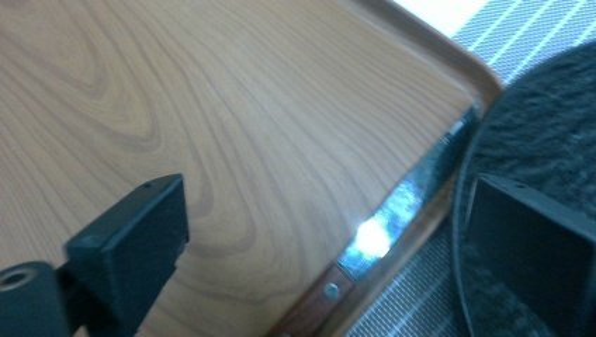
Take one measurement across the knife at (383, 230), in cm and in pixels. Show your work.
Actual span: about 1.6 cm
Edge pixels: (370, 218), (397, 243)
Span in pixels = sqrt((397 - 370)^2 + (243 - 218)^2) = 37 px
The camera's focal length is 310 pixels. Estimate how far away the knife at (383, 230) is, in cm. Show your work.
Distance = focal length * actual span / span in pixels = 310 * 1.6 / 37 = 13.4 cm
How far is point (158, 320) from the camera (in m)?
0.133
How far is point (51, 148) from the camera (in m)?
0.160
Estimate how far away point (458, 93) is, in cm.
15.7
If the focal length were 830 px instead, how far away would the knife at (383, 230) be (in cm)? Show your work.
Distance = focal length * actual span / span in pixels = 830 * 1.6 / 37 = 35.9 cm
